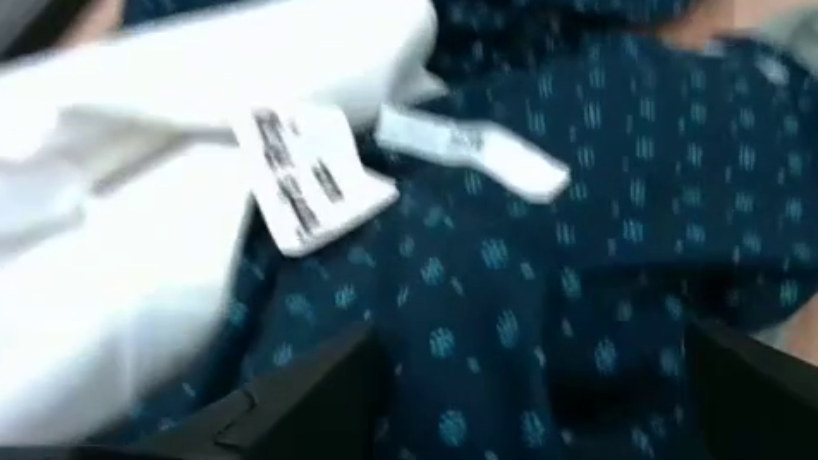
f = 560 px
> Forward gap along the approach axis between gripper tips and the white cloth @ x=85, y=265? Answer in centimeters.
About 3.7 cm along the axis.
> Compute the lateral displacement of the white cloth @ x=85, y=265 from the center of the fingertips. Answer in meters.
Looks like 0.116 m to the left.
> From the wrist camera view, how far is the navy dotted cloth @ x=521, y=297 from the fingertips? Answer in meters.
The gap is 0.012 m.
